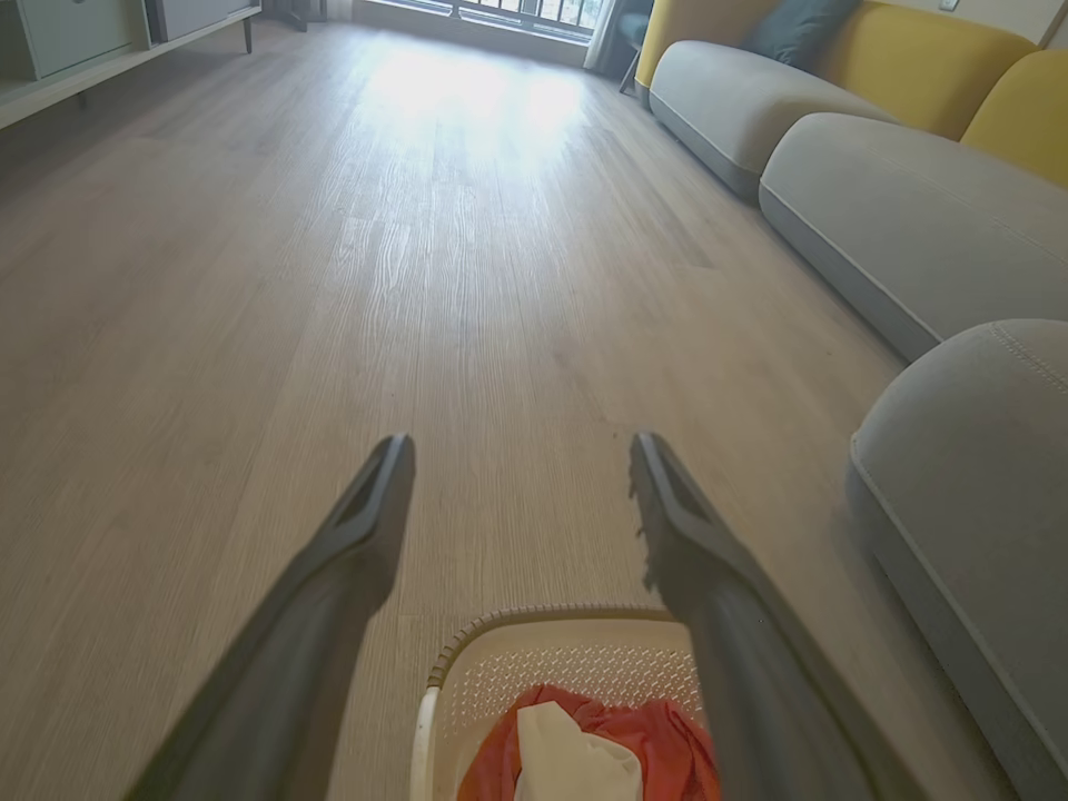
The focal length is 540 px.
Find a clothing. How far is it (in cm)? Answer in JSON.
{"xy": [579, 765], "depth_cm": 41.3}
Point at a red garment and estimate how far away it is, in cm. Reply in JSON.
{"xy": [672, 749], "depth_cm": 43.2}
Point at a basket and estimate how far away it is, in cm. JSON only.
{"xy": [609, 652], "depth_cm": 45.0}
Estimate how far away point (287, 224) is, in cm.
113.4
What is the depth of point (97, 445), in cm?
64.2
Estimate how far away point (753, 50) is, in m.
2.392
